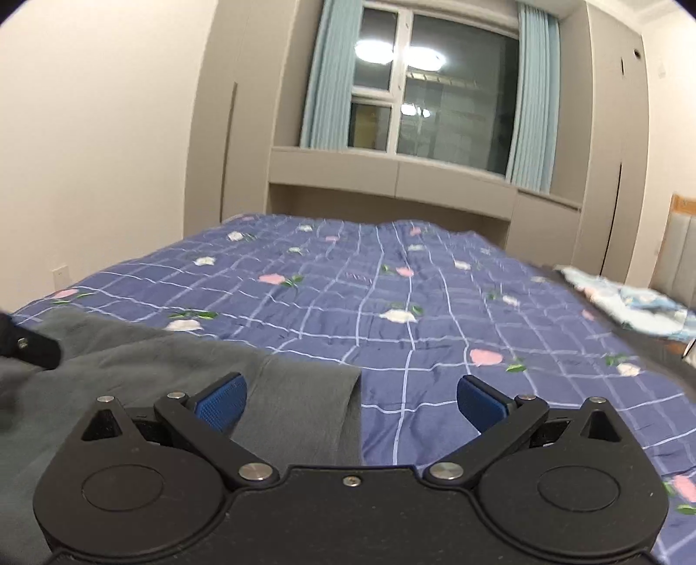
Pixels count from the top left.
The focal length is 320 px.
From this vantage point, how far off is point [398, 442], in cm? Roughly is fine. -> Approx. 23 centimeters.
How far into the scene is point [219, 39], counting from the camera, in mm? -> Approx. 1347 millimeters.
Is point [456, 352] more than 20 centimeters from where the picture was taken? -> Yes.
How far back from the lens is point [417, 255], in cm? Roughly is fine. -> Approx. 84 centimeters.
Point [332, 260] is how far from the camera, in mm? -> Approx. 708 millimeters.
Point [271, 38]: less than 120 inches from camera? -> Yes.
